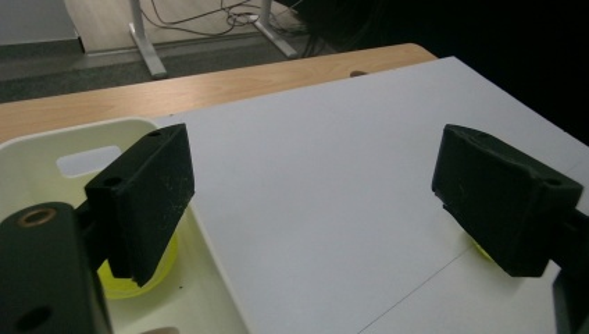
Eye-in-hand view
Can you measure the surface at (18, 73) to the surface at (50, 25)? Approximately 11.9in
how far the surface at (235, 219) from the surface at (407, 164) Approximately 9.1in
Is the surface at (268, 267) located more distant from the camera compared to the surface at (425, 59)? Nope
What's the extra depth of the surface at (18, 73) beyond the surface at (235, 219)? Approximately 44.6in
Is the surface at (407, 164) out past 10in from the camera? Yep
